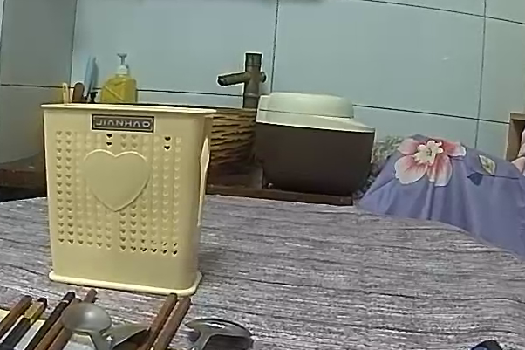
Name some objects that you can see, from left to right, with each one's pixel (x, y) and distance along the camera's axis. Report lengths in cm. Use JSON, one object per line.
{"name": "yellow soap dispenser", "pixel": [120, 87], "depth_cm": 141.9}
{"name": "cream plastic utensil basket", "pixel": [126, 184], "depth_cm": 42.8}

